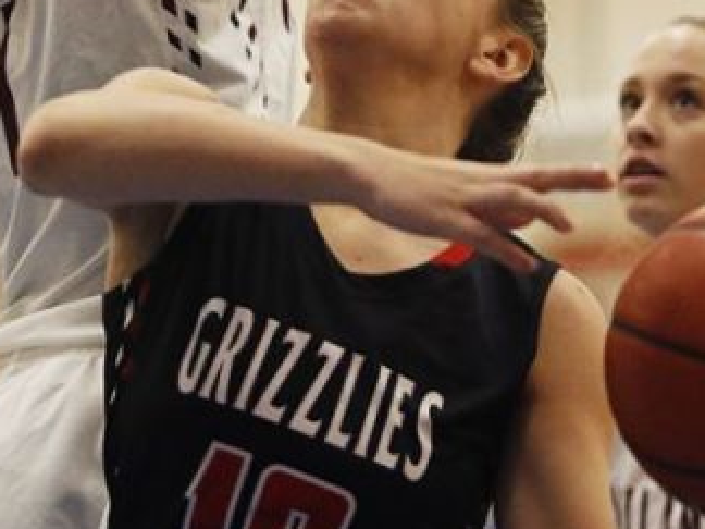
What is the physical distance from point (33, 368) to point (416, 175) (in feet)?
2.88

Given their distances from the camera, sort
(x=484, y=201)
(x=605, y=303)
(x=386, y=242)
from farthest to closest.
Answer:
1. (x=605, y=303)
2. (x=386, y=242)
3. (x=484, y=201)

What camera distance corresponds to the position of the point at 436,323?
3.11 metres

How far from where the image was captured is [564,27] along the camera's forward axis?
1343cm

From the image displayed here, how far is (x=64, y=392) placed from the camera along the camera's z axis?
3.42 m

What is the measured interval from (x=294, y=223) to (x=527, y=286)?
235 millimetres

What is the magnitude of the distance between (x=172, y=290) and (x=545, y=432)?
373mm

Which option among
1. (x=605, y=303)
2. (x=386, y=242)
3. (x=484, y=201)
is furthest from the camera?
(x=605, y=303)

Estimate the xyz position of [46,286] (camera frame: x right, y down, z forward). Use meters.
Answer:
(-0.32, 0.02, 3.52)

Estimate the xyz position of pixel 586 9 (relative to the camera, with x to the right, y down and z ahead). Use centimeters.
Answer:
(92, -100, 1336)

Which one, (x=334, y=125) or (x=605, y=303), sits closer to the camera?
(x=334, y=125)

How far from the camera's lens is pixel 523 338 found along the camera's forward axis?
3.16 metres

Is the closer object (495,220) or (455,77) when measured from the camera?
(495,220)

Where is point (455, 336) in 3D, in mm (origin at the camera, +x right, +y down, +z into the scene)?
(94, 65, 3117)

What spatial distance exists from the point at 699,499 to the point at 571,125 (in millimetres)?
9438

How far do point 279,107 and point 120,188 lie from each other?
76 cm

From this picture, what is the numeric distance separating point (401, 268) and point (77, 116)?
16.4 inches

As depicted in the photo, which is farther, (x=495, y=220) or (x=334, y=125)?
(x=334, y=125)

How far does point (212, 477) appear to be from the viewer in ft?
9.94

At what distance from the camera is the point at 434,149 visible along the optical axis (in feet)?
10.7

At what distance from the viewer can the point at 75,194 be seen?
2891mm

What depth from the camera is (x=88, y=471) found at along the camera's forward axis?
3381 millimetres

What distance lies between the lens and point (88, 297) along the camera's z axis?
11.4 ft
